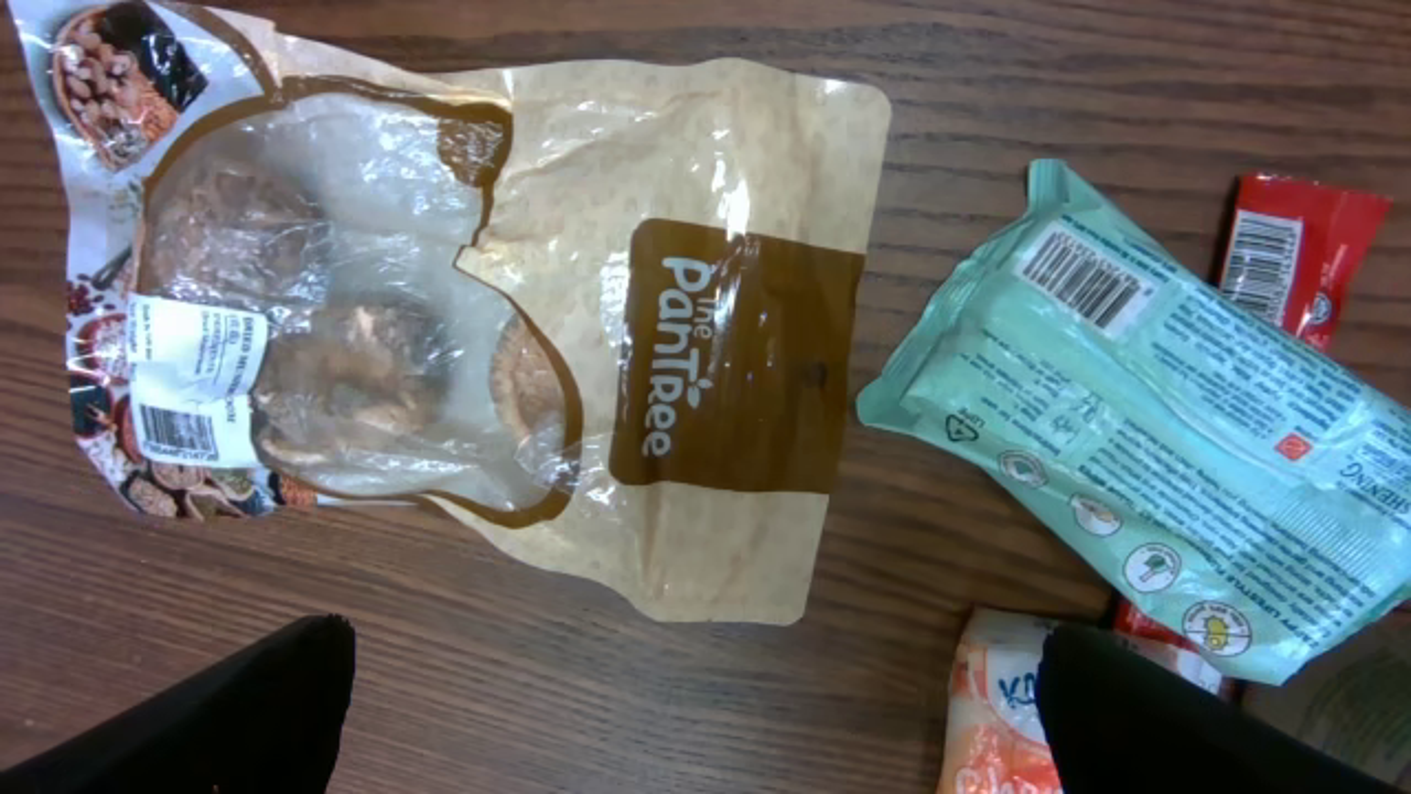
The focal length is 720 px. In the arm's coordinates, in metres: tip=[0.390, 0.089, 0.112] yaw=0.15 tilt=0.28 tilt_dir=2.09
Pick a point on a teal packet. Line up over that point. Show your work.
Teal packet: pixel (1193, 444)
Going straight down, the gripper lands at: (739, 458)
Gap right in the picture ≈ 0.108 m
Gap up in the picture ≈ 0.011 m
Picture right, in the arm's axes = (cos(yaw), sin(yaw)) = (cos(0.15), sin(0.15)) = (0.989, 0.149)
Picture up, in the arm's axes = (-sin(yaw), cos(yaw)) = (-0.149, 0.989)
Move = gap right × picture right + gap up × picture up = 0.108 × (0.989, 0.149) + 0.011 × (-0.149, 0.989) = (0.105, 0.027) m
New position = tip + move = (0.390, 0.089) + (0.105, 0.027) = (0.495, 0.116) m
Length of the move = √(0.105² + 0.027²) = 0.108 m
Lined up to begin with (within 0.02 m)? 0.108 ≥ 0.02, so no
